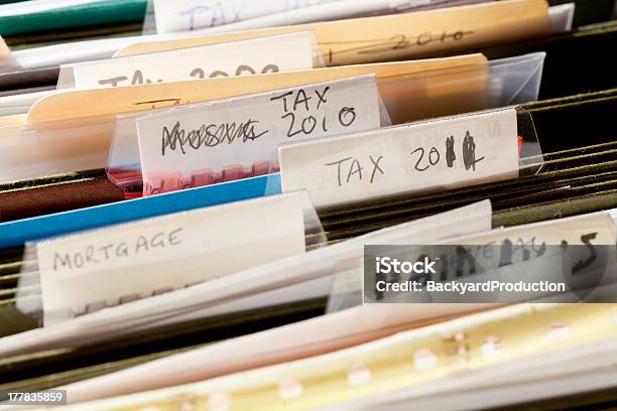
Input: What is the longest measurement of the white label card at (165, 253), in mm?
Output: 51 mm
